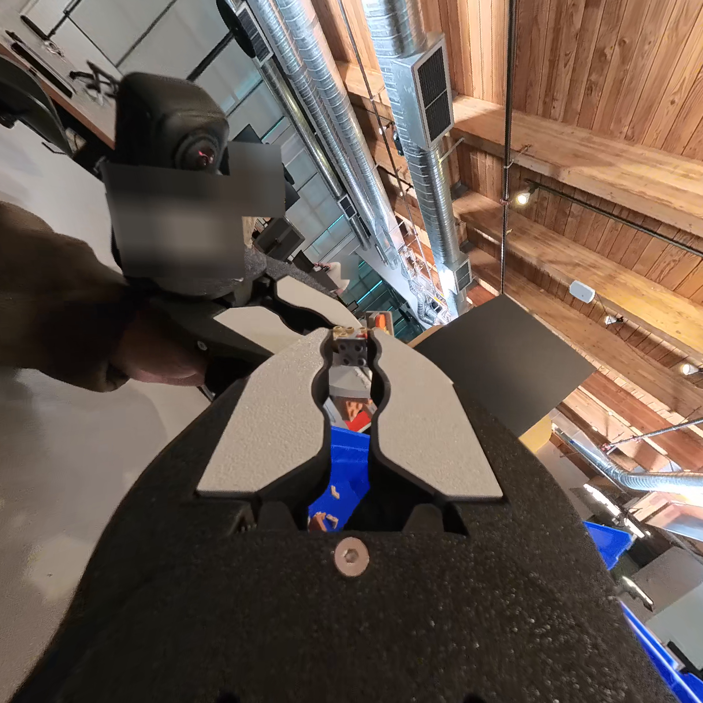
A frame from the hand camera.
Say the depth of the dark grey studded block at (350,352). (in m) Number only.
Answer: 0.15
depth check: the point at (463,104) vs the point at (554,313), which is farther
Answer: point at (554,313)
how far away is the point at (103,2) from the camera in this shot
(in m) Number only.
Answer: 3.79
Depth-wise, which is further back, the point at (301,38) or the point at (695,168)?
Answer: point at (301,38)
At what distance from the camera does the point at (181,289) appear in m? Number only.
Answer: 0.16
